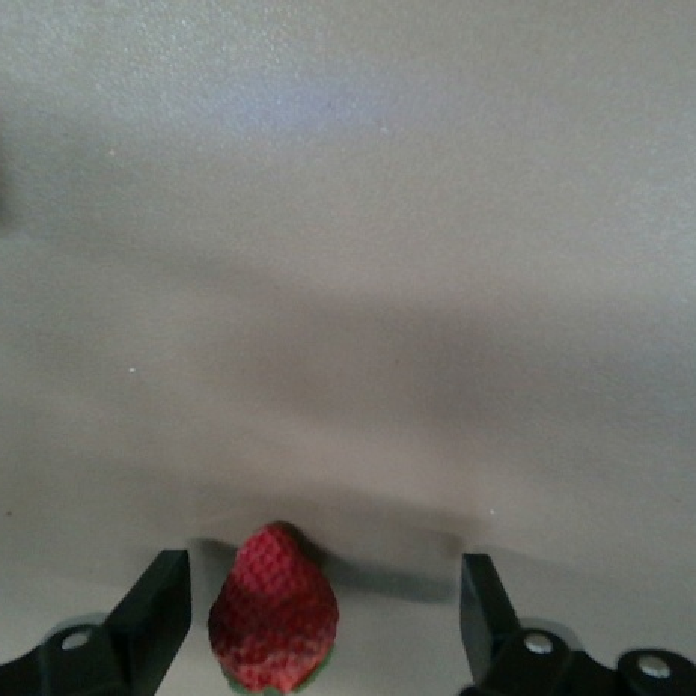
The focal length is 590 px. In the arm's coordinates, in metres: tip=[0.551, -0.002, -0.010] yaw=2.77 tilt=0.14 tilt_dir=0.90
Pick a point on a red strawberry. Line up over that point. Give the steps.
Red strawberry: at (271, 624)
Spot straight below the gripper: (330, 576)
Offset right in the picture ≈ -0.011 m
Offset up in the picture ≈ 0.004 m
Picture right, in the arm's axes = (cos(yaw), sin(yaw)) = (cos(2.77), sin(2.77)) = (-0.932, 0.363)
Picture up, in the arm's axes = (-sin(yaw), cos(yaw)) = (-0.363, -0.932)
Move = offset right × picture right + offset up × picture up = -0.011 × (-0.932, 0.363) + 0.004 × (-0.363, -0.932) = (0.009, -0.008) m
New position = tip + move = (0.551, -0.002) + (0.009, -0.008) = (0.560, -0.010) m
Distance to move = √(0.009² + (-0.008)²) = 0.012 m
Lined up before the move (within 0.02 m)? 0.012 < 0.02, so yes
